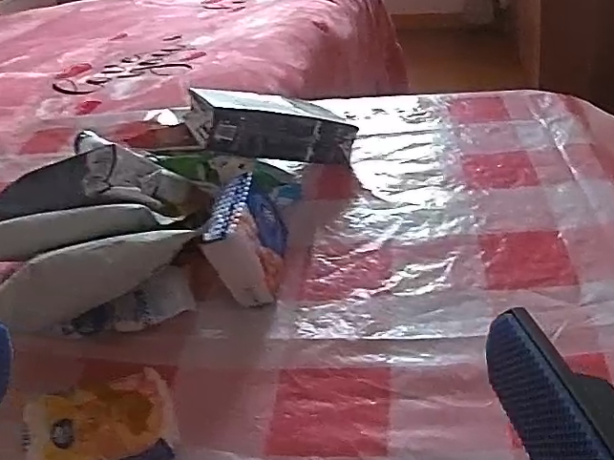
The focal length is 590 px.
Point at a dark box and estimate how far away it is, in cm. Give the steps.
Location: (273, 125)
Edges: (184, 119), (356, 135)
Span in the image = sqrt((356 - 184)**2 + (135 - 119)**2) = 173 px
Physical span ~ 13.8 cm
Depth = focal length * physical span / span in the image = 590 * 13.8 / 173 = 47.1 cm
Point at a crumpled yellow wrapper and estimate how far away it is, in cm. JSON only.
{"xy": [101, 426], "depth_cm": 26.0}
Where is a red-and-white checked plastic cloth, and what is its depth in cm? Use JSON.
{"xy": [440, 383], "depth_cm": 26.9}
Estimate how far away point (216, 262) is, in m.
0.333
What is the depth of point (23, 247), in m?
0.332
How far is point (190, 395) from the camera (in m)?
0.291
